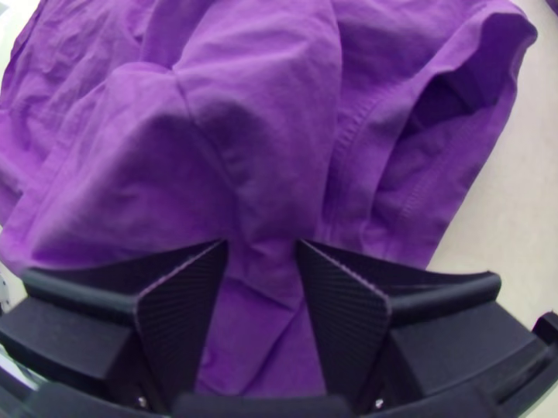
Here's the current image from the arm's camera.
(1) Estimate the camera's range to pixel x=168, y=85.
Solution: about 83mm
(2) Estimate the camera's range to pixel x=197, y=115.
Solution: about 81mm
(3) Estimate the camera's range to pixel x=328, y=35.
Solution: about 82mm
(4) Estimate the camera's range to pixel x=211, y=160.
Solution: about 92mm
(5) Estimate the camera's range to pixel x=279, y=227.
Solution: about 103mm
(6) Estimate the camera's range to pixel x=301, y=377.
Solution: about 133mm
